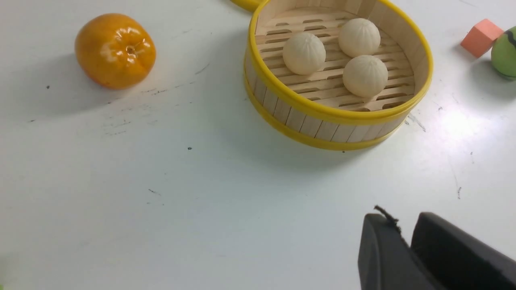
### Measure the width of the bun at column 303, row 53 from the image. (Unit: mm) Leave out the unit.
48

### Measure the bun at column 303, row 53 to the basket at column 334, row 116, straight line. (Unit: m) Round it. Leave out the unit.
0.09

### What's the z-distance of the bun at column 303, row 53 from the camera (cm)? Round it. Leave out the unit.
41

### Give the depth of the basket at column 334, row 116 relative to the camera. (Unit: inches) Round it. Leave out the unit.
14

